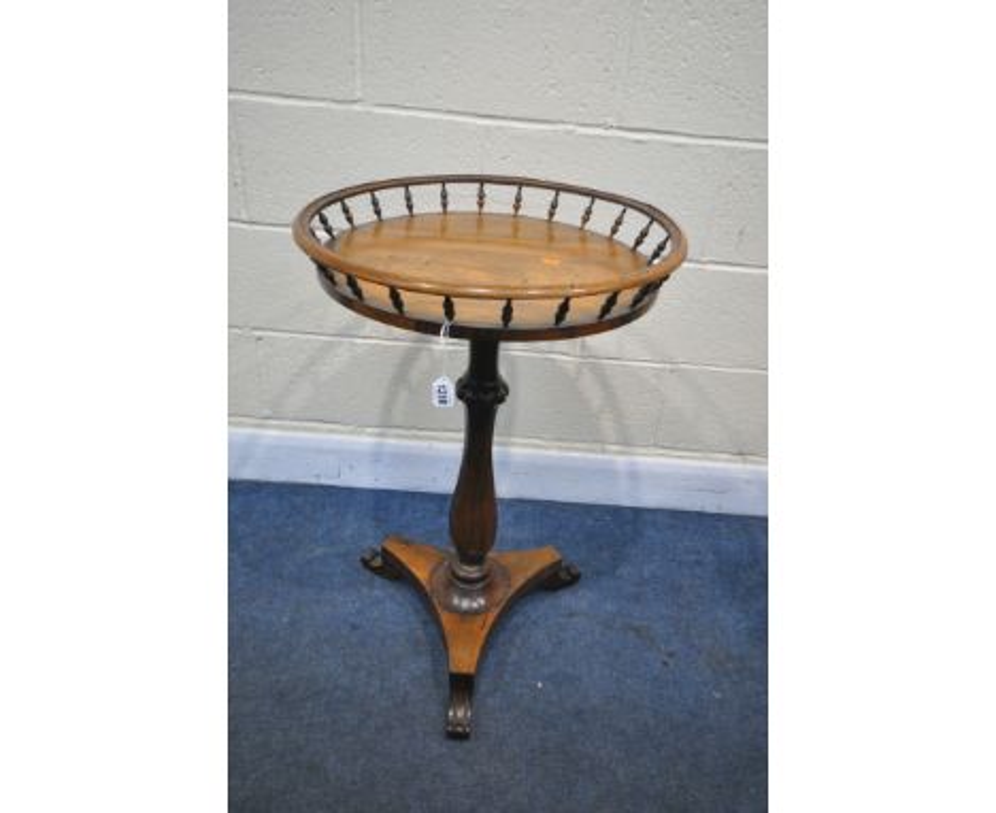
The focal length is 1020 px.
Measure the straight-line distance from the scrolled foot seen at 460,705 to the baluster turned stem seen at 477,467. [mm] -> 326 millimetres
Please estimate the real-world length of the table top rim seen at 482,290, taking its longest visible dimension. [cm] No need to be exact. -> 44 centimetres
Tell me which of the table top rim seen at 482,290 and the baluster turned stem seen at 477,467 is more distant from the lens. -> the baluster turned stem
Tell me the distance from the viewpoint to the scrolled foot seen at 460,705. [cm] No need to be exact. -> 139 centimetres
